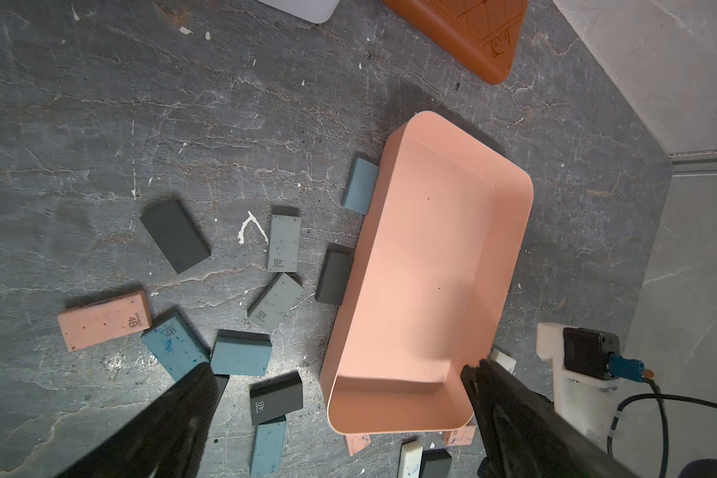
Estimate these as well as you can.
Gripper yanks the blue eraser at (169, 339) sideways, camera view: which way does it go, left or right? right
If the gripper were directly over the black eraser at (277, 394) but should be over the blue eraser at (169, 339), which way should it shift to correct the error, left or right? left
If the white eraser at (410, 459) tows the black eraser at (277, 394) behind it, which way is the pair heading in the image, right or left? right
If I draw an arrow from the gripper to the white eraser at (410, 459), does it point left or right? right
